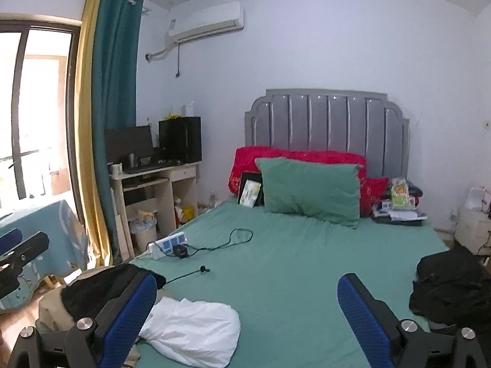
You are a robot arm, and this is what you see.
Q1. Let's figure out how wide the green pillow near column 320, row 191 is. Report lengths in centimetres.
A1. 32 centimetres

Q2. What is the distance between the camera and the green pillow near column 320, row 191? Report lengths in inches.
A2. It's roughly 53 inches from the lens.

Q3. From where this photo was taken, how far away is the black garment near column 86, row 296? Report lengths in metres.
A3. Maybe 0.53 metres.

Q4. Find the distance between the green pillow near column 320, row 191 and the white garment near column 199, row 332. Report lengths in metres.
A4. Best guess: 1.07 metres.

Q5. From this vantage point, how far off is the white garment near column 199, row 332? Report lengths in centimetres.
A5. It's about 52 centimetres away.

